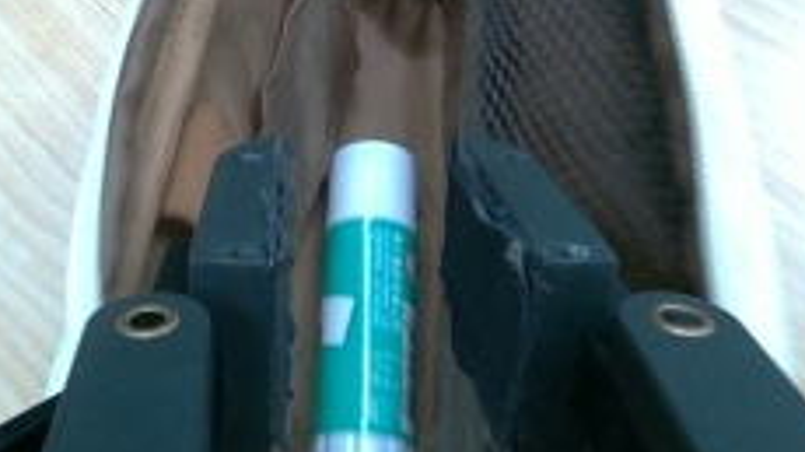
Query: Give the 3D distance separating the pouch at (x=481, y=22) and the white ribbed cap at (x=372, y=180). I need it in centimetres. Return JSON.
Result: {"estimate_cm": 5.0}
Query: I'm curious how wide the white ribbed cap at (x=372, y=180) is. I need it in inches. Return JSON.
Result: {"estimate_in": 0.9}
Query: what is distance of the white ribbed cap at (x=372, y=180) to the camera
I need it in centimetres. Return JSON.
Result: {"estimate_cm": 20.8}
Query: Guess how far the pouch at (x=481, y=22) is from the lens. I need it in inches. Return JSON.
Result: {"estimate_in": 7.7}
